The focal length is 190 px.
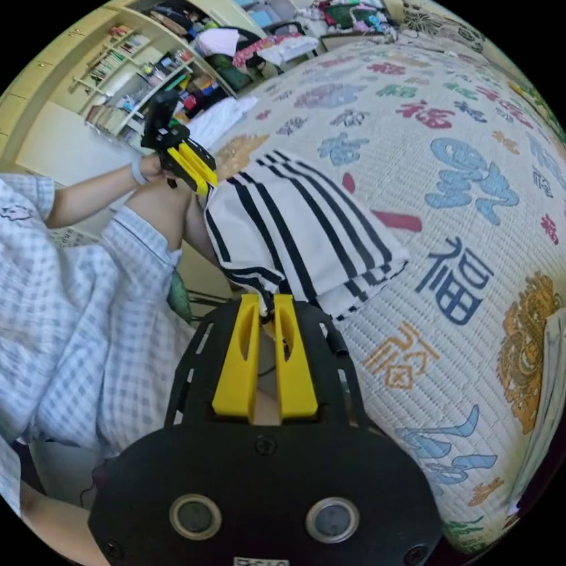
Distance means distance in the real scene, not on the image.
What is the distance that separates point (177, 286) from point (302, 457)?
413 millimetres

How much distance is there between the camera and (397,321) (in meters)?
0.185

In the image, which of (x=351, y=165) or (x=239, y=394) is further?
(x=351, y=165)

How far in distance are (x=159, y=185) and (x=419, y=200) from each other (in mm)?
620

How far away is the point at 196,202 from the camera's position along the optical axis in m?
0.538

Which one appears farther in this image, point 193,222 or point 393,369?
point 193,222

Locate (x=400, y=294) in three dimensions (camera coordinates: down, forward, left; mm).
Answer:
(11, 191, -133)

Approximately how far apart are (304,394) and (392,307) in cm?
17.5

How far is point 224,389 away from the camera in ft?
0.198

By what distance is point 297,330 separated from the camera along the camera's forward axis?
3.53 inches

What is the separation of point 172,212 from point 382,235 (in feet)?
1.696

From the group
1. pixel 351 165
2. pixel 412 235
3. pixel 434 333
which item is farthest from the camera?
pixel 351 165

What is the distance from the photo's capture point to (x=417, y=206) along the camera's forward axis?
0.685 ft

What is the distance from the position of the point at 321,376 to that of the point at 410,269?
19.2 centimetres

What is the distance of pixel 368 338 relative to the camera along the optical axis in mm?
199

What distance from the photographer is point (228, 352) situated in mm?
76

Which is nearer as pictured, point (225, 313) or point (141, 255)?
point (225, 313)

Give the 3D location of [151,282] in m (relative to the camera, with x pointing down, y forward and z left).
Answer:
(-0.006, 0.322, 0.264)

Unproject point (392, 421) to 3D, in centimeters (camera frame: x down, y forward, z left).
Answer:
(15.7, 16.3, -13.5)

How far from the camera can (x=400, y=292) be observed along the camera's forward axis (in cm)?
19.2

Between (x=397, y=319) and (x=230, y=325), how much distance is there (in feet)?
0.598

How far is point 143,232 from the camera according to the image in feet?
1.209

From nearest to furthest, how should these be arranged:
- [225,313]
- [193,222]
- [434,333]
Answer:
[225,313] → [434,333] → [193,222]
